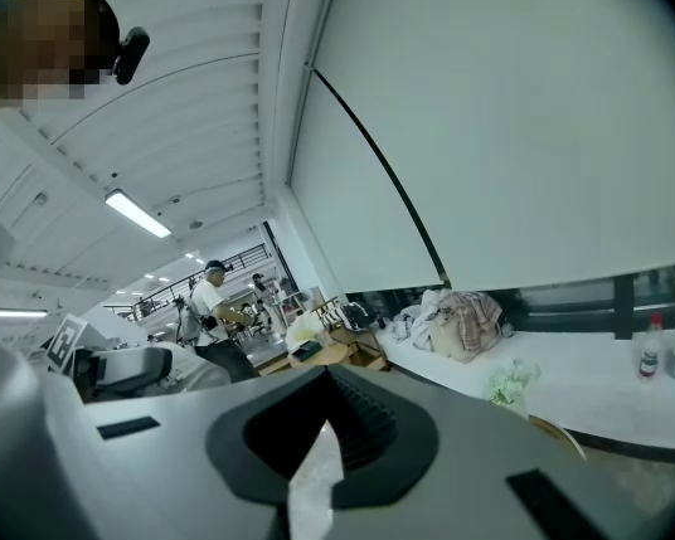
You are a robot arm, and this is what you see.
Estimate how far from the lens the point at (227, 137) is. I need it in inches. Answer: 66.3
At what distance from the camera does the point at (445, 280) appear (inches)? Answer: 41.0
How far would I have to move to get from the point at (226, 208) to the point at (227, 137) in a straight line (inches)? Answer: 59.4
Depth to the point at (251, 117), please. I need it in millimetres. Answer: 1611
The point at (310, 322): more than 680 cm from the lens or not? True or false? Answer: false
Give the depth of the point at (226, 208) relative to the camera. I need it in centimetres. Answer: 294.7
